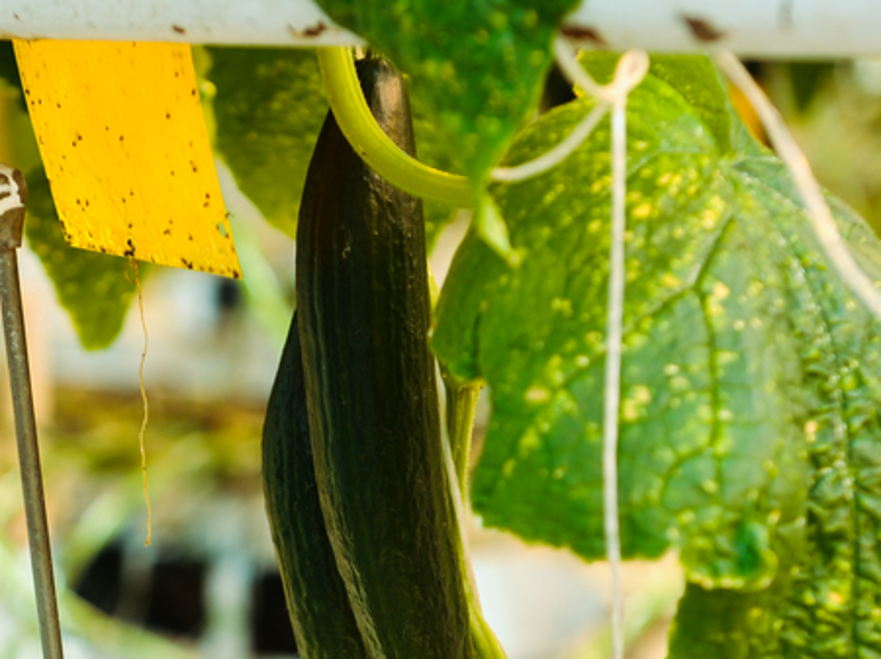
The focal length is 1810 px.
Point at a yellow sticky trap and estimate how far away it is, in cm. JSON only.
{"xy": [128, 151], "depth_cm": 54.0}
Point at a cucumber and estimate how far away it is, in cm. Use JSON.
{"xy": [384, 435], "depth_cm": 48.8}
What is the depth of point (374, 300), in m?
0.484
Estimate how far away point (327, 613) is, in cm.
53.8
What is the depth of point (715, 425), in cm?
42.5
